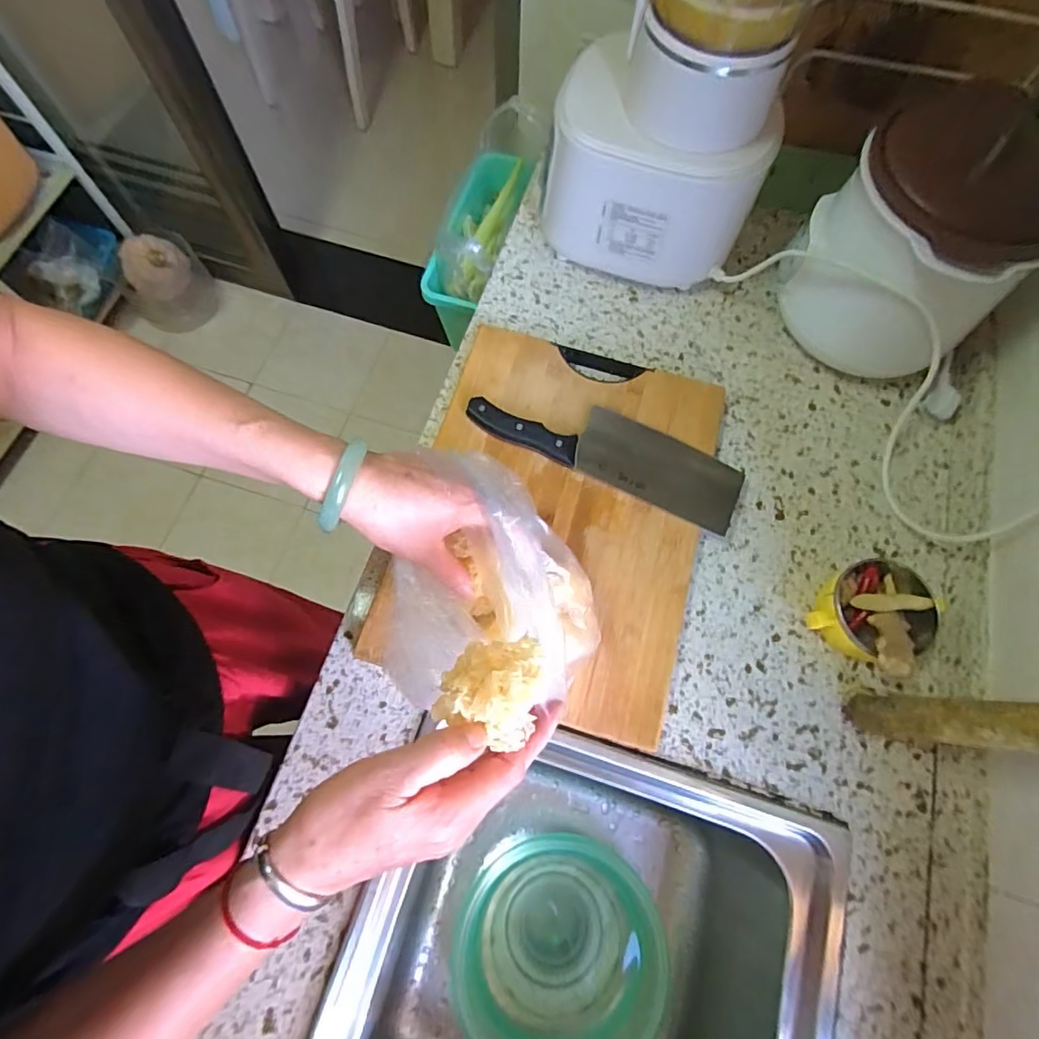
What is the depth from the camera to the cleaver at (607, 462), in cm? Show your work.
Edge pixels: (470, 398), (733, 515)
Physical size across the line of sight ~ 30.6 cm
Size in the image = sqrt((733 - 470)**2 + (515 - 398)**2) = 288 px
Focal length ~ 530 px
Depth = focal length * physical size / size in the image = 530 * 30.6 / 288 = 56.3 cm
